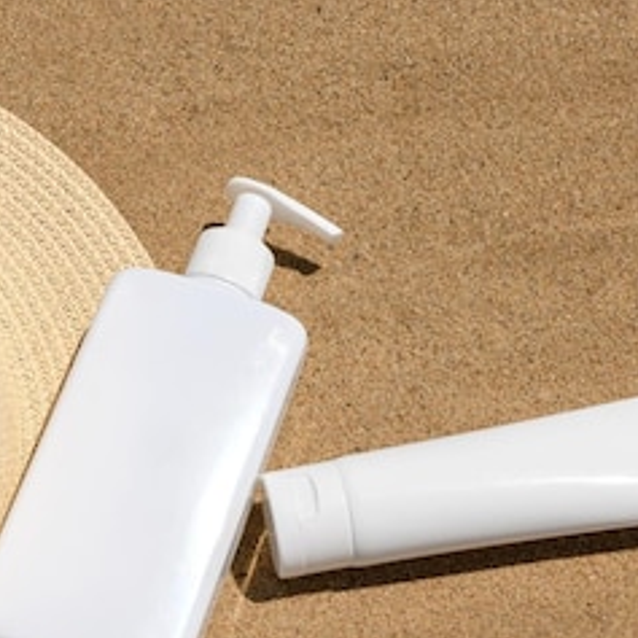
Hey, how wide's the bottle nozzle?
0.05 metres.
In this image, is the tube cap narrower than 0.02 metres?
No.
